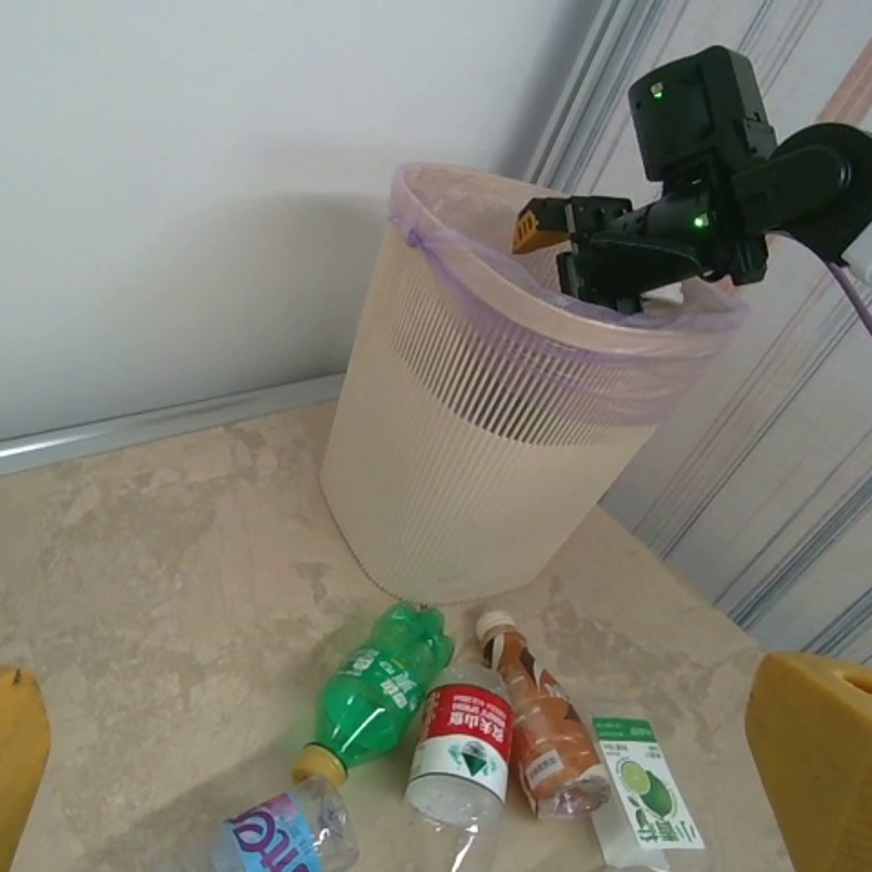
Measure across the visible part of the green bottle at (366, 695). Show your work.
Real size ≈ 5.7 cm
Edge pixels: (334, 676), (408, 721)
Apparent size = √((408 - 334)² + (721 - 676)²) = 87 px
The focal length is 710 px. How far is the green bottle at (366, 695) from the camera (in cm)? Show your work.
Depth = focal length × real size / apparent size = 710 × 5.7 / 87 = 46.5 cm
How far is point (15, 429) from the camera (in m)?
0.680
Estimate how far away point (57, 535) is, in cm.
54.7
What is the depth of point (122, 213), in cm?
60.8
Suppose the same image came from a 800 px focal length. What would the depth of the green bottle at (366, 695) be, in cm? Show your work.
Depth = focal length × real size / apparent size = 800 × 5.7 / 87 = 52.4 cm
